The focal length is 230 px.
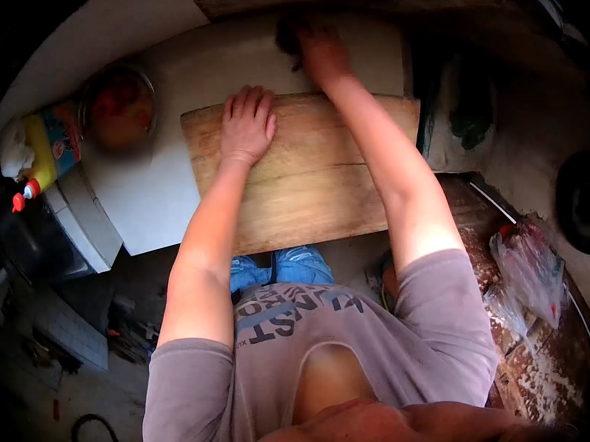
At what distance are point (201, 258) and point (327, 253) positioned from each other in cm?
138.2

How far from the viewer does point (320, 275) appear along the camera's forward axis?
63.2cm

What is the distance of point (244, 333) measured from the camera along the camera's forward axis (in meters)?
0.223

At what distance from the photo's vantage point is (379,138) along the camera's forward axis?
276mm

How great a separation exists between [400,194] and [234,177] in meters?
0.247

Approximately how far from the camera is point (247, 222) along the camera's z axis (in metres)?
0.515

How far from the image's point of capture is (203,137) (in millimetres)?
379

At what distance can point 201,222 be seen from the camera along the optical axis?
28.3cm

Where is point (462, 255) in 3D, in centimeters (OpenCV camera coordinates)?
(18.2, 3.5, 19.5)

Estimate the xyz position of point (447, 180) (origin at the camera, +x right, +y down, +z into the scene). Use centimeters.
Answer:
(86.2, -23.7, 106.9)

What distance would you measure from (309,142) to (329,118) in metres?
0.064

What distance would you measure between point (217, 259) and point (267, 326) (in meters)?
0.104

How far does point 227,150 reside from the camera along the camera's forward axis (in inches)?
14.73

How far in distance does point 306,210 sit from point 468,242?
618 millimetres

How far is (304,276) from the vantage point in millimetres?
625

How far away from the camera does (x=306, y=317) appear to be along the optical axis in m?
0.227

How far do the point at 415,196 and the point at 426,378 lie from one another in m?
0.200

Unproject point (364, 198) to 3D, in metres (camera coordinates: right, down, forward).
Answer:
(0.169, -0.056, 0.538)
